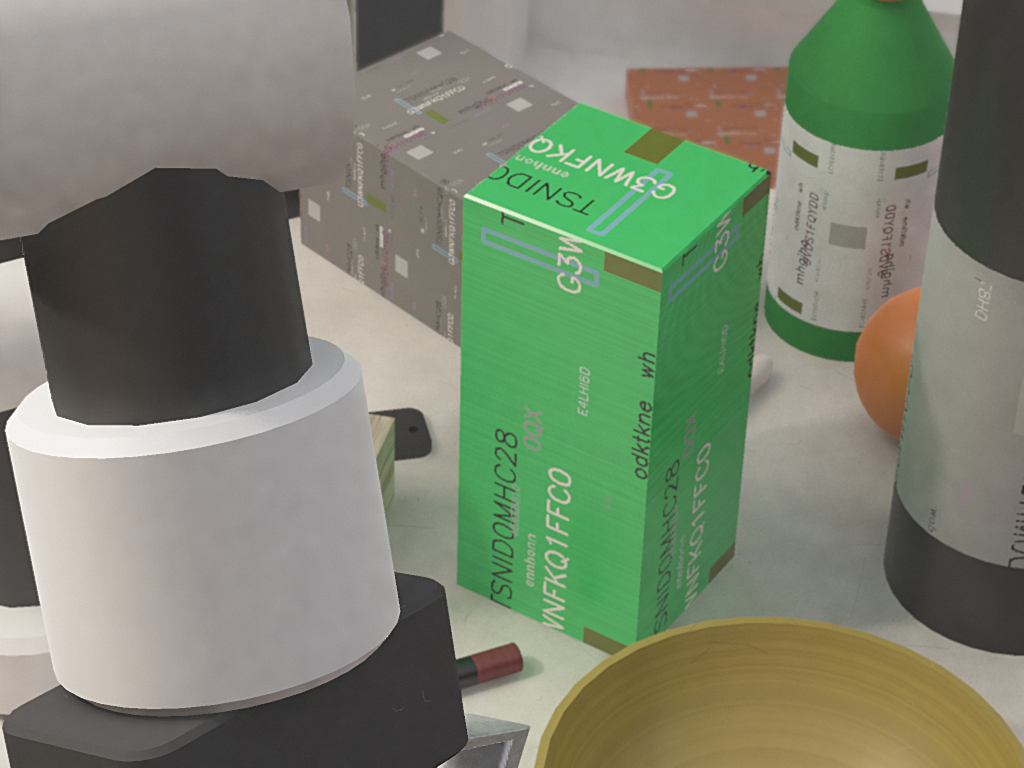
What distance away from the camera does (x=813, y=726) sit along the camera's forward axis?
0.901m

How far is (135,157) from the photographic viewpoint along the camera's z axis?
507 millimetres

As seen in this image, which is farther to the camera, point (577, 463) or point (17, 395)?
point (577, 463)

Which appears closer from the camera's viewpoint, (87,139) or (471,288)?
(87,139)

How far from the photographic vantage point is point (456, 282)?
3.523ft

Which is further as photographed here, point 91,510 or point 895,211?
point 895,211

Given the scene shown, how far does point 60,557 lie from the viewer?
53.4 cm

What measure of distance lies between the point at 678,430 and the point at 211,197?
1.332 ft

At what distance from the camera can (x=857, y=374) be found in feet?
3.397

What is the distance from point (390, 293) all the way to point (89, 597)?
23.06 inches

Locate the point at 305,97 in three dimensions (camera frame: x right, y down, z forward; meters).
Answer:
(-0.038, -0.053, 0.511)

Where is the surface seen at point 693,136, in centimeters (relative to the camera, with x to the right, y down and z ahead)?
(17.0, -23.2, 257.8)

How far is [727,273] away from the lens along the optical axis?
892 millimetres

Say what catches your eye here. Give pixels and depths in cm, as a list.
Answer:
- box (606, 374): 88.3 cm

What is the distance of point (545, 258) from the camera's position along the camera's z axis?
2.859ft

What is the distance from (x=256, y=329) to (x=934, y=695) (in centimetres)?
41.5

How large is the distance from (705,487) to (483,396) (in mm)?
86

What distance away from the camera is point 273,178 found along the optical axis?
1.731 feet
